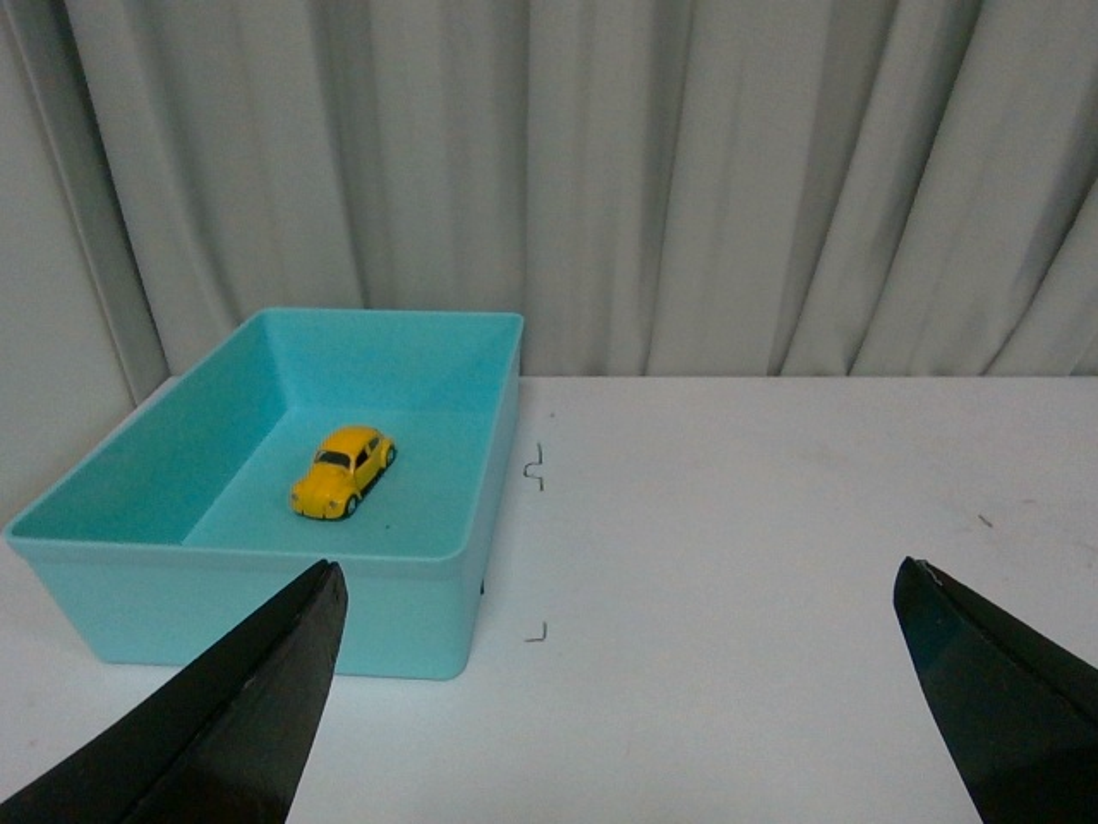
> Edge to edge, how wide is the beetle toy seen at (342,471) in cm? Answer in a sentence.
The width across the beetle toy seen at (342,471) works out to 4.4 centimetres.
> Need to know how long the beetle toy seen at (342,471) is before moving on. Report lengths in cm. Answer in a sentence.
The span of the beetle toy seen at (342,471) along its longest direction is 8.0 centimetres.
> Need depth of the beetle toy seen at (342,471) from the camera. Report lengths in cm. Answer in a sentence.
In camera coordinates, the beetle toy seen at (342,471) has a depth of 49.6 centimetres.
